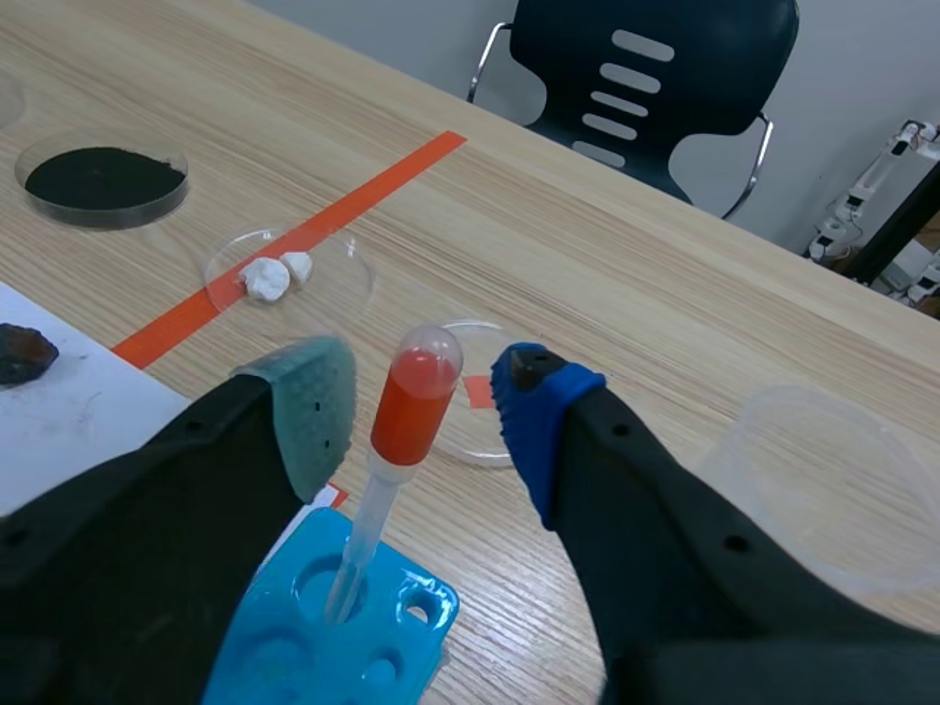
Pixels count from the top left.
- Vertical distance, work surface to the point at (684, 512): 18.0cm
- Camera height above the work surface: 23.2cm
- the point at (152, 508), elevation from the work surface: 17.0cm
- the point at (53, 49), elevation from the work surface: 0.0cm
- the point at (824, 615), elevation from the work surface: 18.8cm
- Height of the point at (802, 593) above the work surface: 18.7cm
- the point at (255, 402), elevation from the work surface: 16.4cm
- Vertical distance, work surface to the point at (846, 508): 0.0cm
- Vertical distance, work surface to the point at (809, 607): 18.7cm
